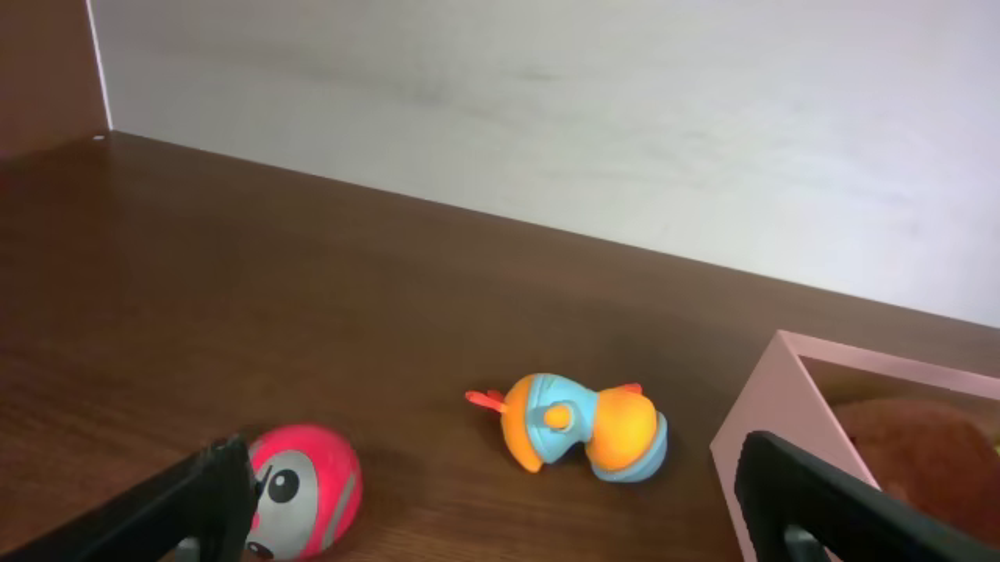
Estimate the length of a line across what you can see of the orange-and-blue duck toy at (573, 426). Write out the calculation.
True size ≈ 9.6 cm
Edge pixels: (502, 418), (665, 437)
Apparent size = √((665 - 502)² + (437 - 418)²) = 164 px
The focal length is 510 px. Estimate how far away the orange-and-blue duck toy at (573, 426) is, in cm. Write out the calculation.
Distance from the camera = focal length · true size / apparent size = 510 · 9.6 / 164 = 29.9 cm
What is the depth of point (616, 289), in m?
0.519
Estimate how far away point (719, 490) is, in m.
0.317
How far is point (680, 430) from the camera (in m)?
0.359
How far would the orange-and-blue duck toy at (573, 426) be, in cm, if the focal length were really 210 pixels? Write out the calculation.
Distance from the camera = focal length · true size / apparent size = 210 · 9.6 / 164 = 12.3 cm
